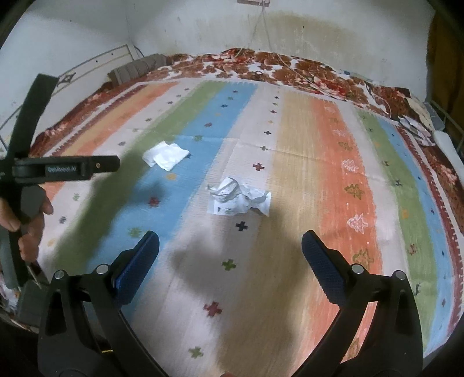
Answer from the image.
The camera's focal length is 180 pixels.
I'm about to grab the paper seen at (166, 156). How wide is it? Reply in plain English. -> Edge to edge, the paper seen at (166, 156) spans 6.9 centimeters.
